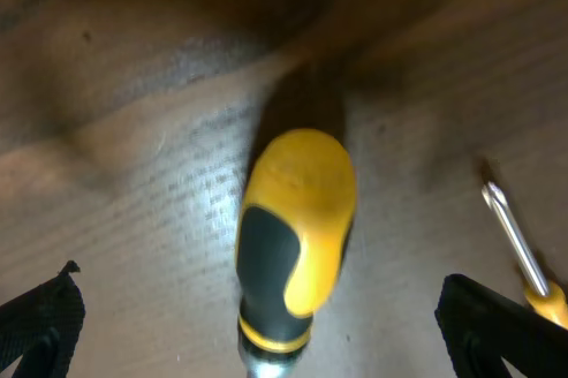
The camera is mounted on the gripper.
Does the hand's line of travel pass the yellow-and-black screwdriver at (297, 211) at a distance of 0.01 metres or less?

no

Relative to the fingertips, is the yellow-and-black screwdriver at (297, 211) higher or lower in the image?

higher

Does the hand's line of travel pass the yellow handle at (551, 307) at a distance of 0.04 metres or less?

no

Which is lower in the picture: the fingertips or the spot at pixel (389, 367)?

the spot at pixel (389, 367)

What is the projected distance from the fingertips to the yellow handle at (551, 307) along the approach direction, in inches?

~0.8 inches

